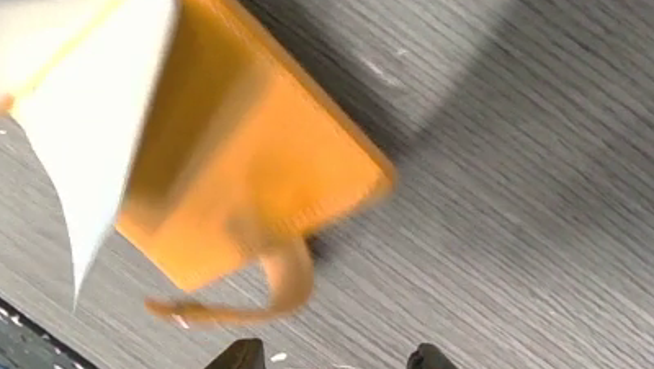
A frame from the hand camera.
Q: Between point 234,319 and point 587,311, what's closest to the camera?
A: point 587,311
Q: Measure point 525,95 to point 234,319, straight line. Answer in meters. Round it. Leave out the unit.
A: 0.13
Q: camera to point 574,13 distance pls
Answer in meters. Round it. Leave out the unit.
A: 0.12
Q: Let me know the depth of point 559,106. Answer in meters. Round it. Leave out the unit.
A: 0.13
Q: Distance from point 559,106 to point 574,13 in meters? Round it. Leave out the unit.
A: 0.02
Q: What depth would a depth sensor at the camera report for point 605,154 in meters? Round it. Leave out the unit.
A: 0.13
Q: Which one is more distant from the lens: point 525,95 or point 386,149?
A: point 386,149
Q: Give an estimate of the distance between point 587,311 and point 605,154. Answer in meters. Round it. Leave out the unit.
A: 0.04
